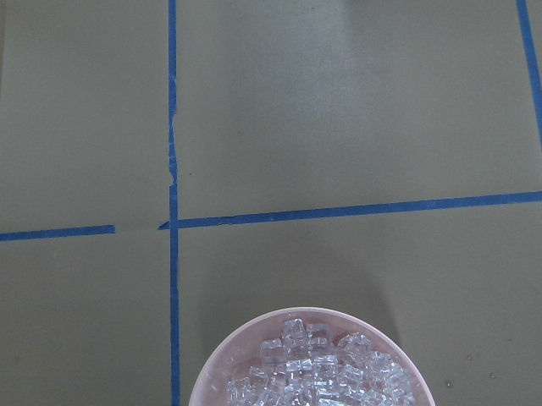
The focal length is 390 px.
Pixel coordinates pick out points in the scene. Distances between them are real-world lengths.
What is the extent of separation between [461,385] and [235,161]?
0.33 meters

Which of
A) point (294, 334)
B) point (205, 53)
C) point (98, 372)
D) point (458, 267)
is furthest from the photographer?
point (205, 53)

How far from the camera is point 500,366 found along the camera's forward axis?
15.10 inches

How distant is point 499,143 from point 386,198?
0.13 m

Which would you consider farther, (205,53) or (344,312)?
(205,53)

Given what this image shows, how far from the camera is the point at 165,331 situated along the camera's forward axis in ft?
1.43

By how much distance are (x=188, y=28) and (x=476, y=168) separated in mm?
375

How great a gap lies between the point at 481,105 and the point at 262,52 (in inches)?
10.00

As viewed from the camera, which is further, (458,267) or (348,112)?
(348,112)

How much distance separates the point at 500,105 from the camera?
42.1 cm

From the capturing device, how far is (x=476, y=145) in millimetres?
418

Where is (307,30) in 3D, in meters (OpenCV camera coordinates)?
(0.043, -0.204, 0.465)

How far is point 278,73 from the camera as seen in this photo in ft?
1.52

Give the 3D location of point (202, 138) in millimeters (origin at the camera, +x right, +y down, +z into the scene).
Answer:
(-82, -75, 464)

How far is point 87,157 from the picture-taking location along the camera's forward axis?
0.48 meters

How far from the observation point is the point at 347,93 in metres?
0.45

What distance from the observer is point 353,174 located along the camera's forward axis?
0.43 m

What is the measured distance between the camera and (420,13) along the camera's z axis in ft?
1.47

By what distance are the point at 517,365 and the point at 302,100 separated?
1.160 ft

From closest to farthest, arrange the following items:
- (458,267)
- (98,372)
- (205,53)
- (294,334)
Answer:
(294,334)
(458,267)
(98,372)
(205,53)

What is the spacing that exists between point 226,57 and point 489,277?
38.1 cm

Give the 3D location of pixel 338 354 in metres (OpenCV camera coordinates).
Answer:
(0.063, 0.147, 0.375)

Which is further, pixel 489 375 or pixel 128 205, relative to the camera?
pixel 128 205
